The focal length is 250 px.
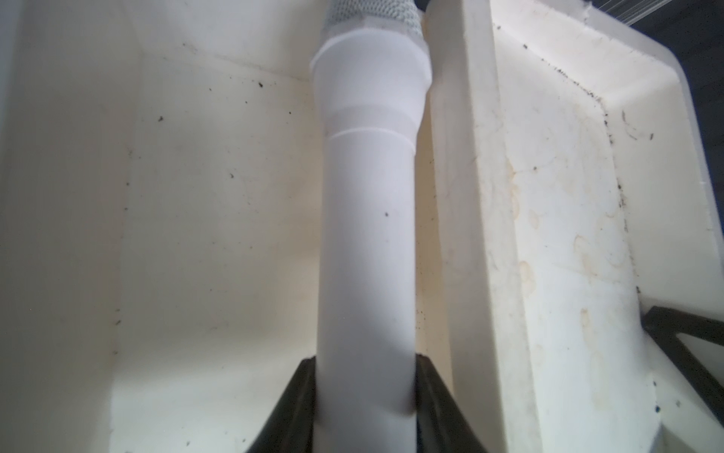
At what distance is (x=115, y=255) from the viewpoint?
0.104 m

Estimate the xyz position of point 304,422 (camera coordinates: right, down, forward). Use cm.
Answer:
(-1.4, 4.4, 6.1)

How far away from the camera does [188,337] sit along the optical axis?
10.9 centimetres

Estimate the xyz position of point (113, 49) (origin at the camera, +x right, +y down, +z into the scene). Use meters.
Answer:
(-0.101, -0.067, 0.103)

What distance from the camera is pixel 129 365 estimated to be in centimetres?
10.0

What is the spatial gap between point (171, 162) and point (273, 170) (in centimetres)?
4.6

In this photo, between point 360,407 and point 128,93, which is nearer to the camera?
point 360,407

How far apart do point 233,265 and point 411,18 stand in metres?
0.119

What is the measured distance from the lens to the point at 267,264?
0.425 ft

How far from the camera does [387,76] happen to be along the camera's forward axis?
8.0 cm

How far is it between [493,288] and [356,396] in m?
0.053

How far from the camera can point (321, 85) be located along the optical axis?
85 millimetres

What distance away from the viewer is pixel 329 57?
8.2cm

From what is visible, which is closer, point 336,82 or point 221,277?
point 336,82

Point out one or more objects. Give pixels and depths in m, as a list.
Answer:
- open drawer [195,196]: 0.122 m
- white microphone [368,176]: 0.076 m

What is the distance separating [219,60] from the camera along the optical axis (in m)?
0.133

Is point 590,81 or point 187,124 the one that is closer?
point 187,124
